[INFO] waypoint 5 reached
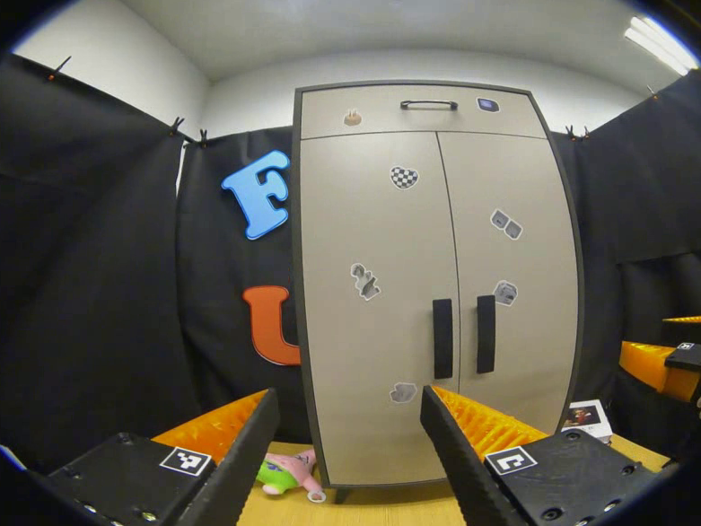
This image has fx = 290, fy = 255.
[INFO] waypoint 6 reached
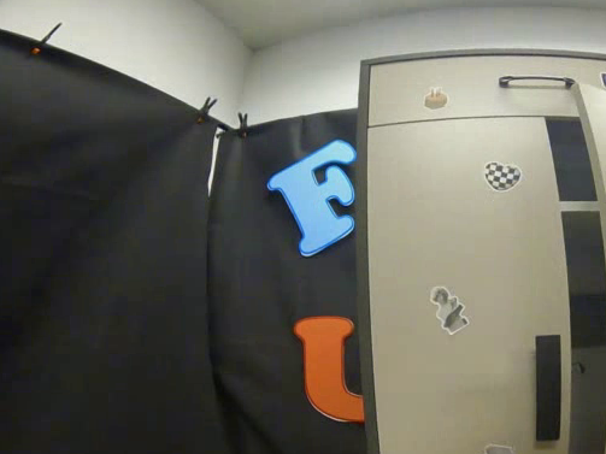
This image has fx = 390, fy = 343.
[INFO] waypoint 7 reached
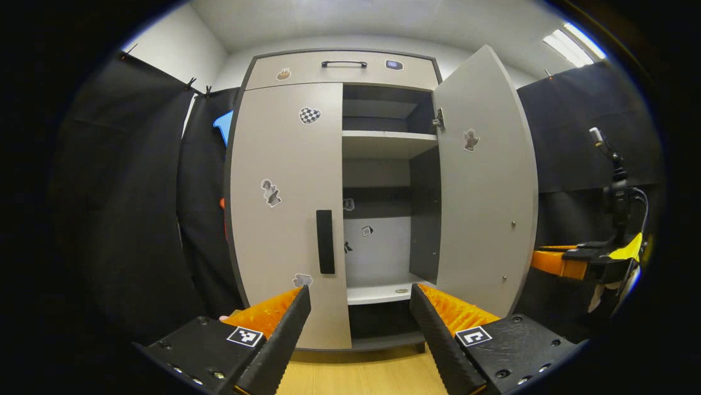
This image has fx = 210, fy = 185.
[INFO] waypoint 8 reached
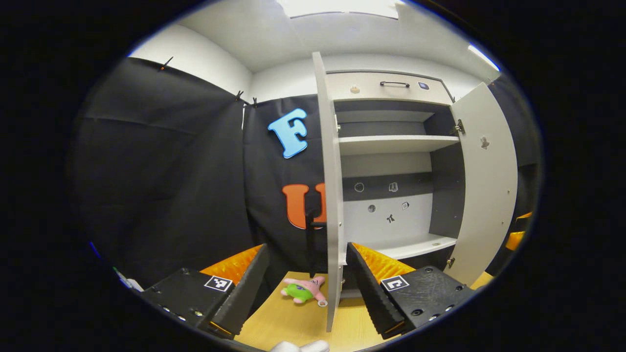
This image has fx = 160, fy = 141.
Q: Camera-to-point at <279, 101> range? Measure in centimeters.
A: 91.6
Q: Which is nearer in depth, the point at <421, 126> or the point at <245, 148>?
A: point at <421, 126>
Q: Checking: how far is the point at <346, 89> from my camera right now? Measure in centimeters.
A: 42.1
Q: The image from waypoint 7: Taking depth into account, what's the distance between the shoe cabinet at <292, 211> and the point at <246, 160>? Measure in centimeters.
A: 16.2
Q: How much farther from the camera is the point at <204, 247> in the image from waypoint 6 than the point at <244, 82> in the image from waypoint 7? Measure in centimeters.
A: 63.9
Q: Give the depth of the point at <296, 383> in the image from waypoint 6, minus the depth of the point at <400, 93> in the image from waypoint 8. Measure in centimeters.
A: 50.4
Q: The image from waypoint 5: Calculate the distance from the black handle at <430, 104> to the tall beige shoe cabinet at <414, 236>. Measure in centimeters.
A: 32.2
